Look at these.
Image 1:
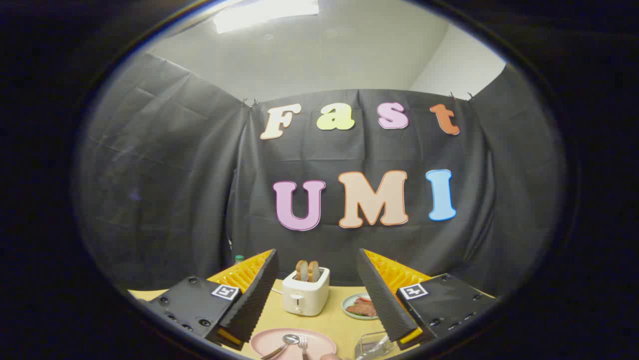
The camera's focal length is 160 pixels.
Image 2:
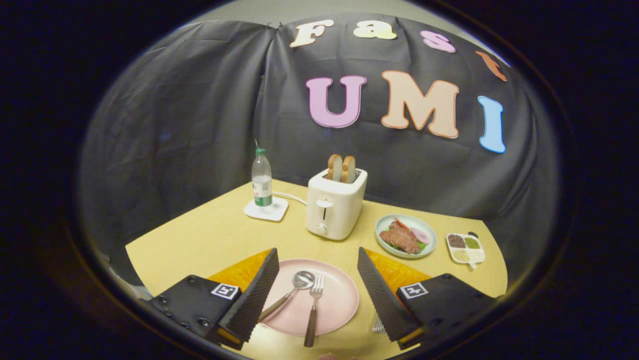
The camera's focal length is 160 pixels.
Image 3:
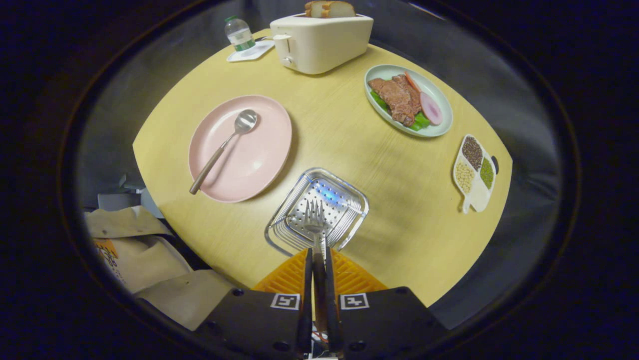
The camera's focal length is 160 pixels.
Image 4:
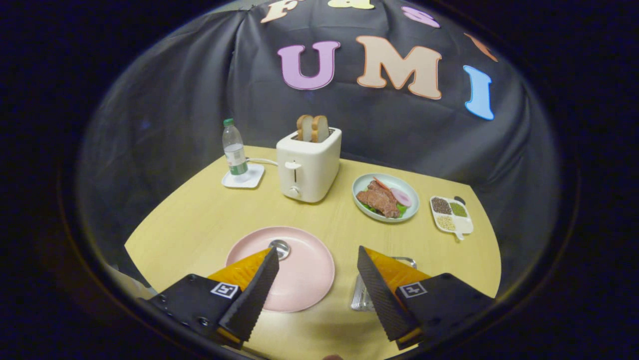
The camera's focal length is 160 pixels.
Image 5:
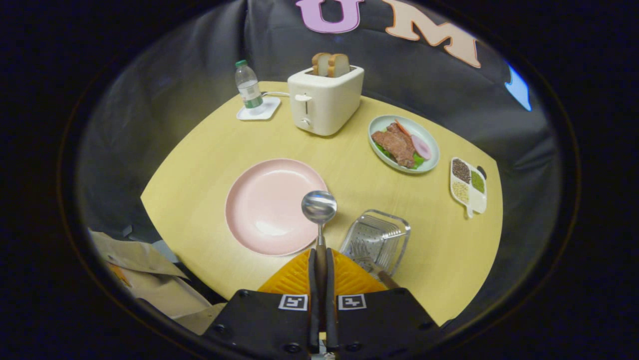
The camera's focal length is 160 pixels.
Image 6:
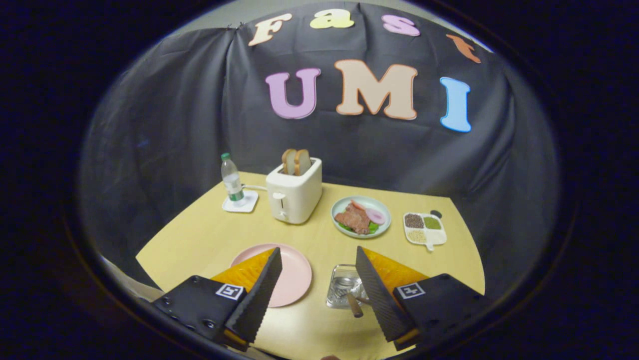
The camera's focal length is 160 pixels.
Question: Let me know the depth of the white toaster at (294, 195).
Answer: The camera is 44.2 centimetres from the white toaster at (294, 195).

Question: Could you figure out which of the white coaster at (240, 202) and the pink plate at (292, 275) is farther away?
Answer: The white coaster is more distant.

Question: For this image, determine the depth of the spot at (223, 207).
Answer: 55.3 centimetres.

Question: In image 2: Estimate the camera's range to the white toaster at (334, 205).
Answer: About 37.6 centimetres.

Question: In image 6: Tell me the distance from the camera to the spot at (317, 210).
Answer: About 57.2 centimetres from the camera.

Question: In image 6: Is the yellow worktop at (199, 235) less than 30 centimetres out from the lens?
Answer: no

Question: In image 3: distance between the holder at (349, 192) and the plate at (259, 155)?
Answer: Around 16.4 centimetres.

